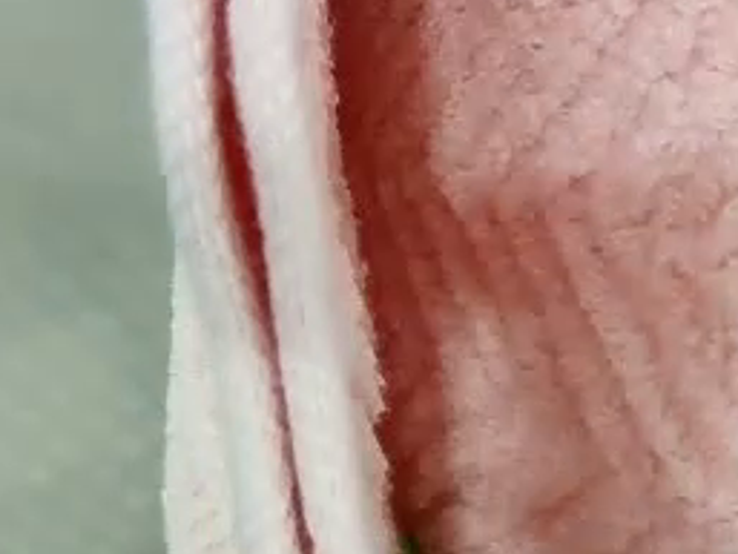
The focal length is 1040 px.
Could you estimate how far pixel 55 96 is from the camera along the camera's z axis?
48.3 cm

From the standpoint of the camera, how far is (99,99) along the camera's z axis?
1.606ft

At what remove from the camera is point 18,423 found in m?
0.509

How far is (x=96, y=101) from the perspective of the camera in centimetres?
48.9

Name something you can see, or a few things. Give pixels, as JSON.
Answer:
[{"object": "towel", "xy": [535, 202]}]

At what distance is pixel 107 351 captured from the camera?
515 mm

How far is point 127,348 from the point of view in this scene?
20.40 inches

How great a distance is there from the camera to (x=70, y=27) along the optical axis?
47.8cm
